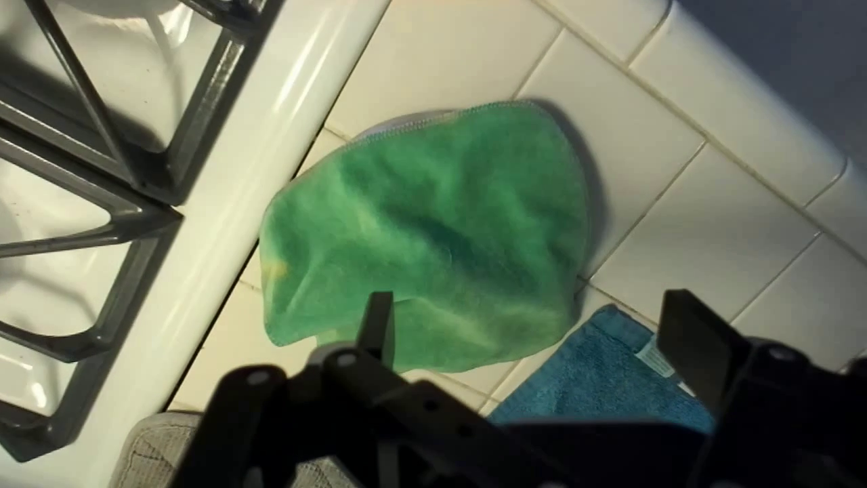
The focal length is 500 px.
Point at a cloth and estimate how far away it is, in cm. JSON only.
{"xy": [433, 231], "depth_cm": 25.4}
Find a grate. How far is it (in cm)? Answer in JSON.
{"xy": [215, 95], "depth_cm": 26.8}
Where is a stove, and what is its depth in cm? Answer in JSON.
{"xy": [284, 108], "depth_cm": 27.5}
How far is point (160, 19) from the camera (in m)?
0.273
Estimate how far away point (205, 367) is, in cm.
34.5
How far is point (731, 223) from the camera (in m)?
0.314
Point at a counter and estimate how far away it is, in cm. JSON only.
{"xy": [705, 231], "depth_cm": 31.5}
